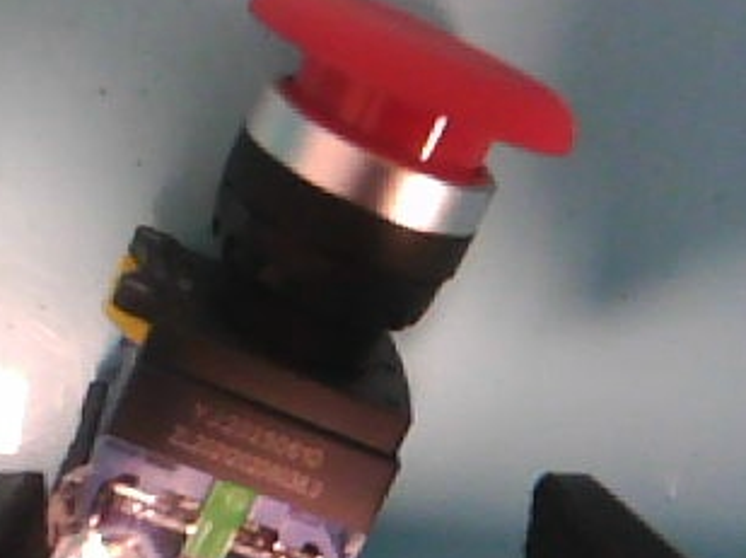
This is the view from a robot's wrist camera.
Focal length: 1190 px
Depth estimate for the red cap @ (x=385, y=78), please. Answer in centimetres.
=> The red cap @ (x=385, y=78) sits about 12.5 cm away.
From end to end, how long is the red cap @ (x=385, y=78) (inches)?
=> Around 1.2 in, longest side.
